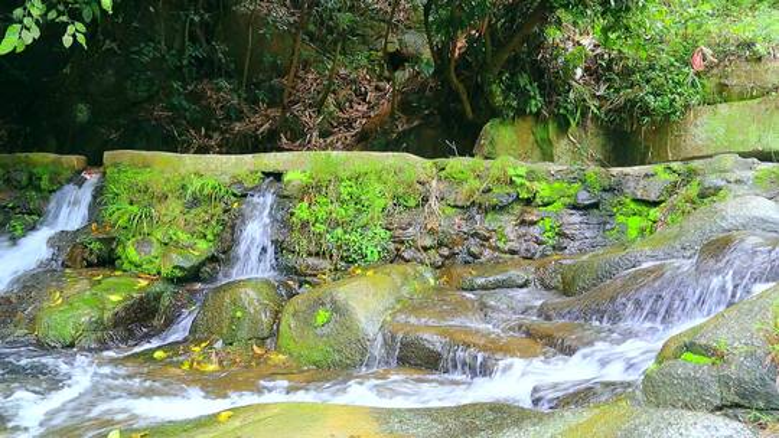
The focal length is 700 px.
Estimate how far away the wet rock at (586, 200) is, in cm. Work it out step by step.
Edges: (575, 200), (599, 199)
True size ≈ 24.4 cm
Apparent size = √((599 − 575)² + (200 − 199)²) = 24 px
Distance = focal length × true size / apparent size = 700 × 24.4 / 24 = 711.7 cm
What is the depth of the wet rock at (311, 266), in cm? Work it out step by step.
Edges: (293, 266), (333, 266)
True size ≈ 38.6 cm
Apparent size = 333 − 293 = 40 px
Distance = focal length × true size / apparent size = 700 × 38.6 / 40 = 675.5 cm
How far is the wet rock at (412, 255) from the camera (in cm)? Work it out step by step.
Edges: (399, 254), (423, 256)
True size ≈ 23.4 cm
Apparent size = √((423 − 399)² + (256 − 254)²) = 24 px
Distance = focal length × true size / apparent size = 700 × 23.4 / 24 = 682.5 cm
